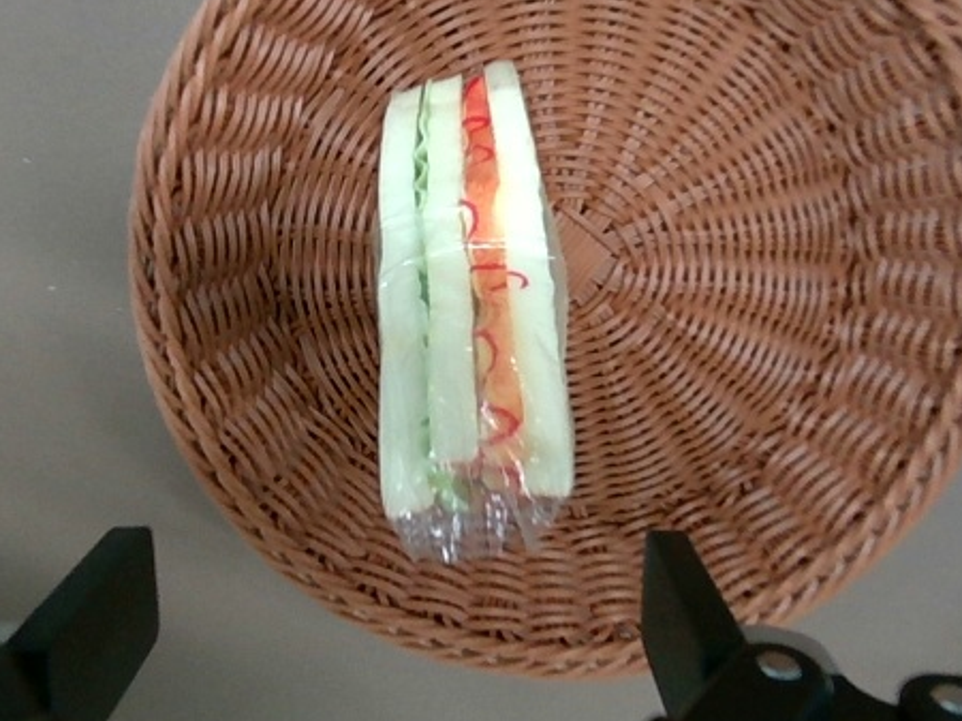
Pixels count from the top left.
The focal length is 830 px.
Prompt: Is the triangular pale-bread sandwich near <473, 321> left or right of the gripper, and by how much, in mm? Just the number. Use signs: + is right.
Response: 14

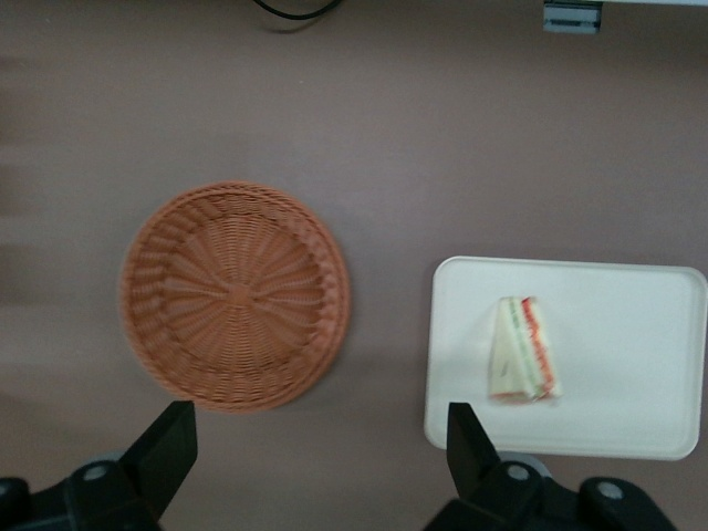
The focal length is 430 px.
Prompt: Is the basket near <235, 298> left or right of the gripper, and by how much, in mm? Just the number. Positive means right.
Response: -149

